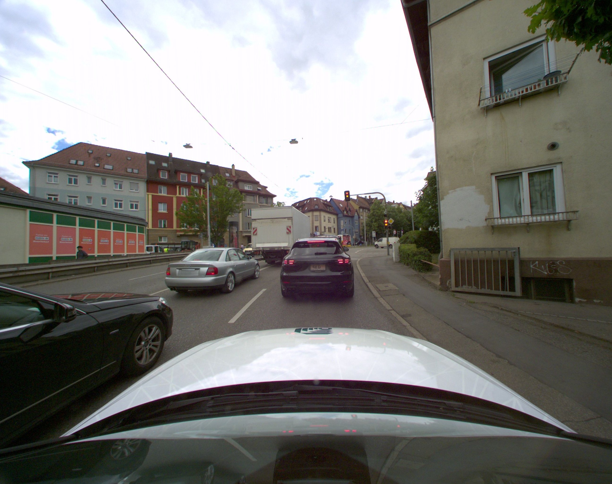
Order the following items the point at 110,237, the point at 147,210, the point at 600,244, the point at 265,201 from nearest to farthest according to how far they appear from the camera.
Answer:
the point at 600,244 → the point at 110,237 → the point at 147,210 → the point at 265,201

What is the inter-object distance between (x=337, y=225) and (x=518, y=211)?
73569mm

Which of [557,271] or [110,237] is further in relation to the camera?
[110,237]

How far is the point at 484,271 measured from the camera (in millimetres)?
5651

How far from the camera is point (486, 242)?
580 cm

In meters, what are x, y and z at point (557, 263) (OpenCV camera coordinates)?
(5.40, 0.50, 5.02)

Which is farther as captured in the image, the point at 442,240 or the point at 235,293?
the point at 235,293

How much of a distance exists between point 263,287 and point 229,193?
23.4 m

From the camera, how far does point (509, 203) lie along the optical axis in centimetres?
572

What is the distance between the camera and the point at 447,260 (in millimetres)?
6173

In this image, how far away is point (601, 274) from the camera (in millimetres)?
4656

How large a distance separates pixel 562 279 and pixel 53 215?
20360 millimetres

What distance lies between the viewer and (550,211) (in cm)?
524

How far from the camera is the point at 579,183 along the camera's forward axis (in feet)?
16.2

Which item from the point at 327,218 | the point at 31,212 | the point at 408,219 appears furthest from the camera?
the point at 408,219

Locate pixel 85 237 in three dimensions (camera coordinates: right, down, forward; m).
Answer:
(-13.48, -0.18, 13.70)

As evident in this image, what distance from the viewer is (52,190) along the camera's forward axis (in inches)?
1403

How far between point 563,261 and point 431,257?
158 inches

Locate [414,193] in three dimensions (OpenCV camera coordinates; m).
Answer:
(7.34, -3.28, 16.08)

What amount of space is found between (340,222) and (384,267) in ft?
223

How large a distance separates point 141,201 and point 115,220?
32.4m

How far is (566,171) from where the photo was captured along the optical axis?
5037 millimetres

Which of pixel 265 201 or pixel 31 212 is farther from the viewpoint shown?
pixel 265 201
